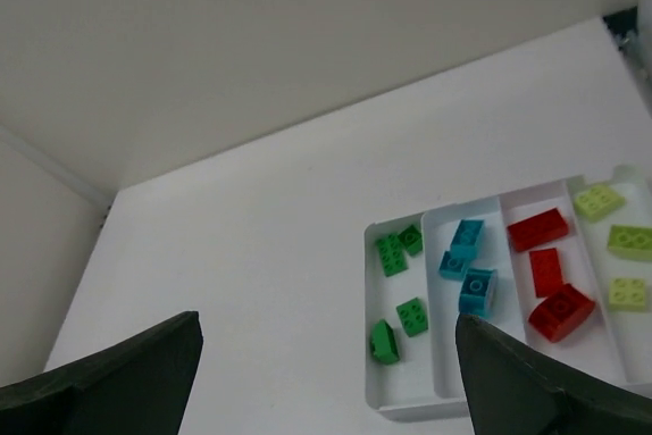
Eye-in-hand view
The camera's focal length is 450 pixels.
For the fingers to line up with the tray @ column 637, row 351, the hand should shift 303 mm right.
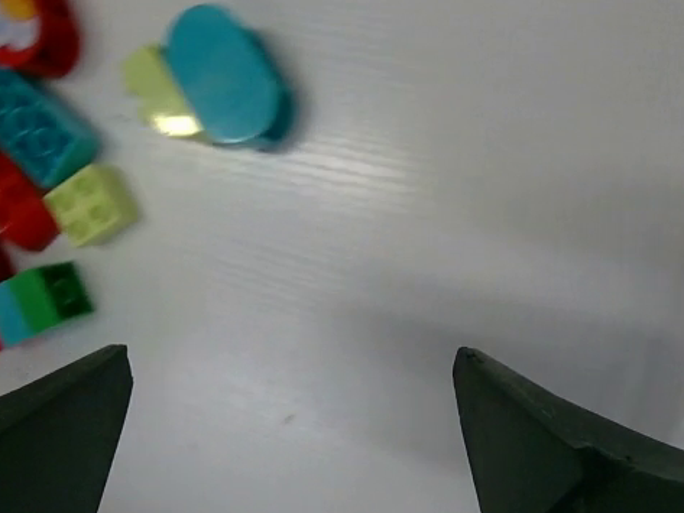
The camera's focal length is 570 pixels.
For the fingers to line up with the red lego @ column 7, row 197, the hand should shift 152 mm left.
